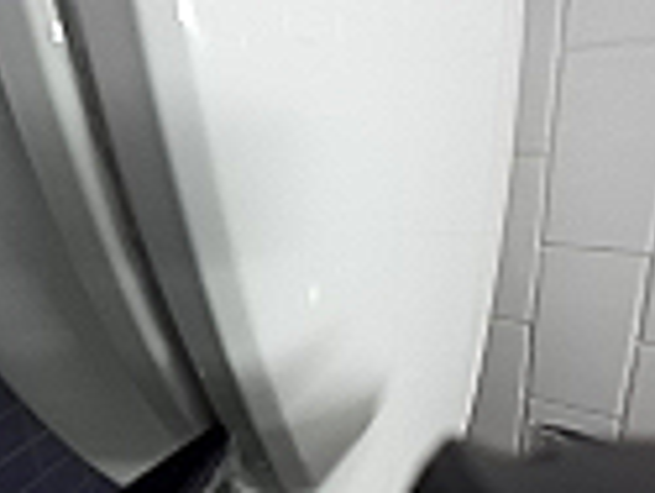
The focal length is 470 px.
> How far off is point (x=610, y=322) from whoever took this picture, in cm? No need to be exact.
approximately 49 centimetres
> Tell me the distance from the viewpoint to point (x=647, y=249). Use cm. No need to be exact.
approximately 46 centimetres
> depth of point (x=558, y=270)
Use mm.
approximately 504 millimetres
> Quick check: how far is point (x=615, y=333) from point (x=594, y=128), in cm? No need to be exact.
approximately 21 centimetres
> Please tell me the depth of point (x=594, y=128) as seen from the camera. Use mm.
approximately 460 millimetres
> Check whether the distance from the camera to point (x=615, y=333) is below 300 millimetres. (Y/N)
N
